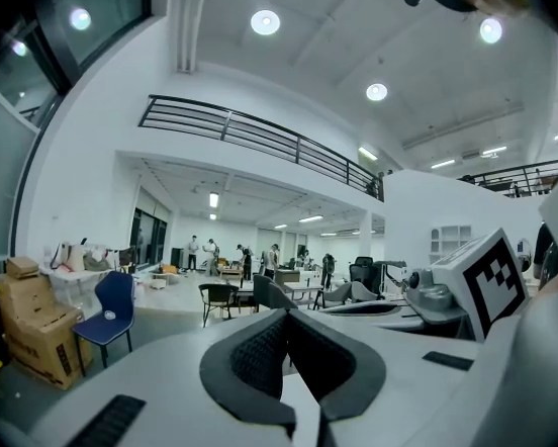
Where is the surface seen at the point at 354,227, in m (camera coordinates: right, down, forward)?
(2.821, 0.112, 5.374)

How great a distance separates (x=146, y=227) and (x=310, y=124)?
18.460 feet

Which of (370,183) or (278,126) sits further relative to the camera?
(370,183)

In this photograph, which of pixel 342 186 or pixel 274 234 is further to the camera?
pixel 274 234

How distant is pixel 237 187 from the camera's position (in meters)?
3.715

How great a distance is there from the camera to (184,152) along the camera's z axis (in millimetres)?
2138

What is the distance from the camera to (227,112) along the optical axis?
102.74 inches

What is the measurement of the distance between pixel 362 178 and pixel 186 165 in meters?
4.553

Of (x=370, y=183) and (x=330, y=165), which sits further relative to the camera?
(x=370, y=183)

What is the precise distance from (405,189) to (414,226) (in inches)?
43.18

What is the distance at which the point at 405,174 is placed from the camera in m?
3.556

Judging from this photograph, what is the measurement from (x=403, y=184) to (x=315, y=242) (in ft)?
11.812

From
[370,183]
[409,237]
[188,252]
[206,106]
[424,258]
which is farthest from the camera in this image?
[188,252]

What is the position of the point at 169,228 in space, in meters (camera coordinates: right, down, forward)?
(-4.342, 0.136, 5.384)

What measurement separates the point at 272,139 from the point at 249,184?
3.732ft

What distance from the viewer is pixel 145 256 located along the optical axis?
407.4 cm

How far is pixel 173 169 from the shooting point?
115.39 inches

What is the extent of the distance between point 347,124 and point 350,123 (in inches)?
3.90

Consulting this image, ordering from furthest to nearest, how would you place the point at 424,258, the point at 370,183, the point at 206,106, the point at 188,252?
the point at 188,252 → the point at 370,183 → the point at 424,258 → the point at 206,106

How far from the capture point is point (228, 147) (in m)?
2.448

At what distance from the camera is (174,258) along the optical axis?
18.291ft

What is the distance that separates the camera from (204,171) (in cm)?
303.1

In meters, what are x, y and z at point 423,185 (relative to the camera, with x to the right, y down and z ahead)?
(3.752, -1.056, 3.056)
